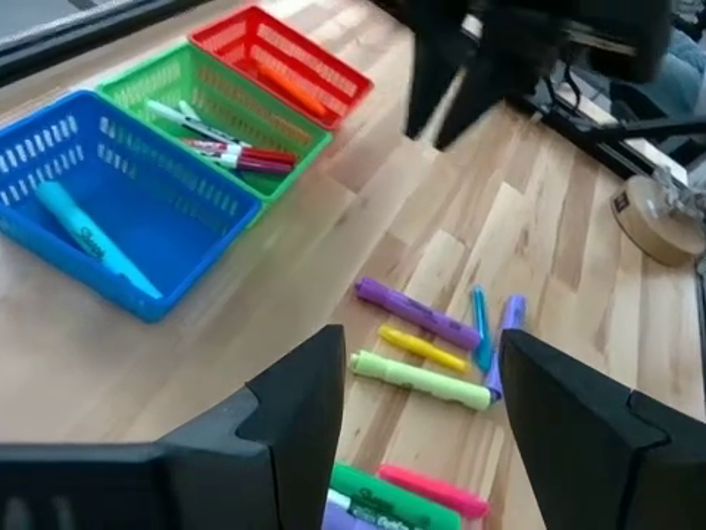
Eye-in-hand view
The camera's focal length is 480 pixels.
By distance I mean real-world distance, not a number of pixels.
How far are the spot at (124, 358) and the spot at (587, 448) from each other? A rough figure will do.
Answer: ~0.31 m
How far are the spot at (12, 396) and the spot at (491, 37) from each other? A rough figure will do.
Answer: ~0.33 m
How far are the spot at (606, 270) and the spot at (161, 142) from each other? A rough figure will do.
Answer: ~0.52 m
